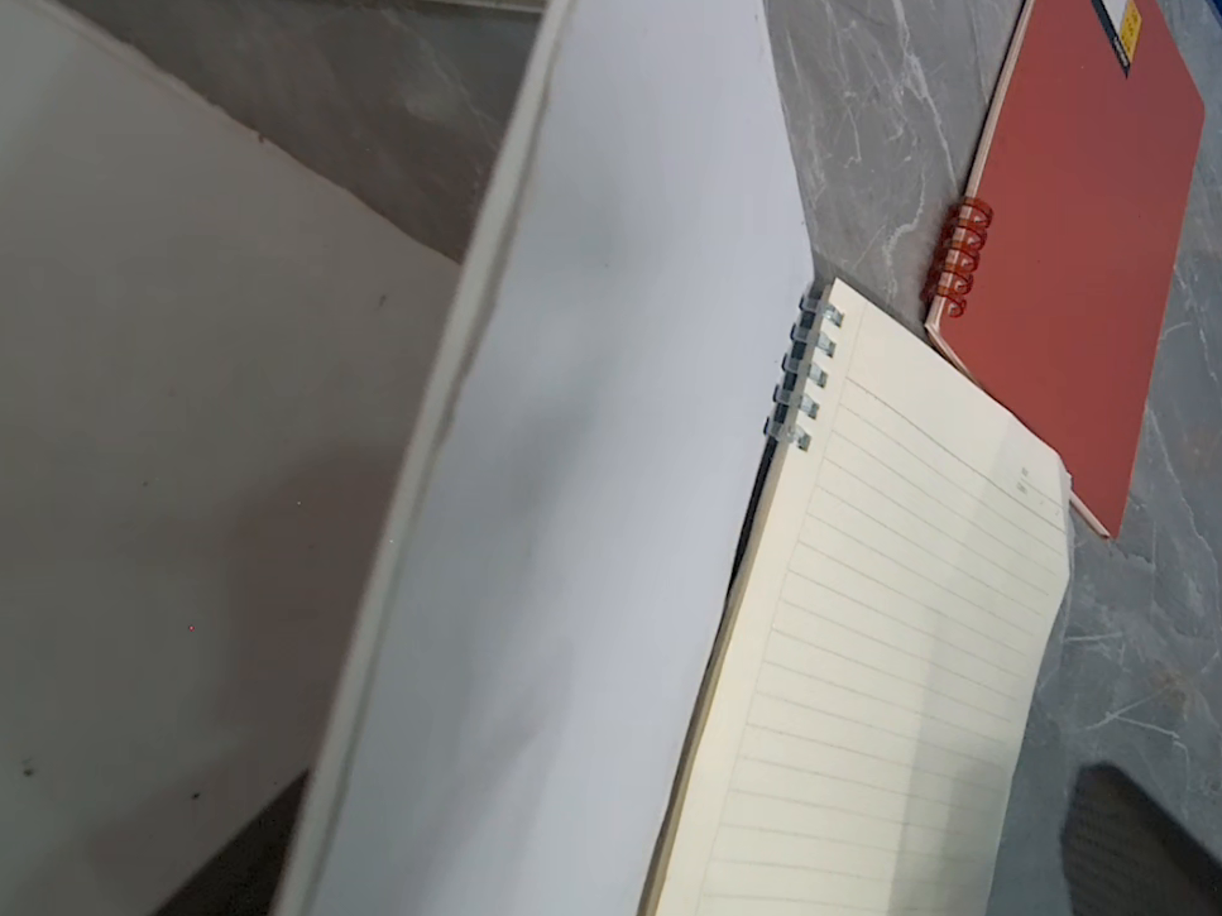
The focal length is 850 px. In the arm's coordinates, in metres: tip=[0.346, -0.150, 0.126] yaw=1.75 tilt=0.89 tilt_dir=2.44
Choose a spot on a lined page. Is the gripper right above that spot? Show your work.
Lined page: pixel (907, 564)
Where the gripper would land: (351, 620)
Offset right in the picture ~ 0.192 m
Offset up in the picture ~ -0.017 m (measured in the arm's xy plane; from this camera angle, the point appears above the landing spot)
Picture right, in the arm's axes = (cos(yaw), sin(yaw)) = (cos(1.75), sin(1.75)) = (-0.178, 0.984)
Picture up, in the arm's axes = (-sin(yaw), cos(yaw)) = (-0.984, -0.178)
Move = offset right * picture right + offset up * picture up = 0.192 * (-0.178, 0.984) + (-0.017) * (-0.984, -0.178) = (-0.017, 0.192) m
Target = tip + move = (0.346, -0.150) + (-0.017, 0.192) = (0.329, 0.042) m
Distance to move = sqrt((-0.017)**2 + 0.192**2) = 0.193 m
Lined up (within 0.02 m)? 0.193 >= 0.02, so no
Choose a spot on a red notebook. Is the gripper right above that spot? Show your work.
Red notebook: pixel (1050, 279)
Where the gripper would land: (351, 620)
Offset right in the picture ~ 0.299 m
Offset up in the picture ~ 0.086 m
Picture right, in the arm's axes = (cos(yaw), sin(yaw)) = (cos(1.75), sin(1.75)) = (-0.178, 0.984)
Picture up, in the arm's axes = (-sin(yaw), cos(yaw)) = (-0.984, -0.178)
Move = offset right * picture right + offset up * picture up = 0.299 * (-0.178, 0.984) + 0.086 * (-0.984, -0.178) = (-0.138, 0.279) m
Target = tip + move = (0.346, -0.150) + (-0.138, 0.279) = (0.208, 0.129) m
Distance to move = sqrt((-0.138)**2 + 0.279**2) = 0.311 m
Lined up (within 0.02 m)? 0.311 >= 0.02, so no
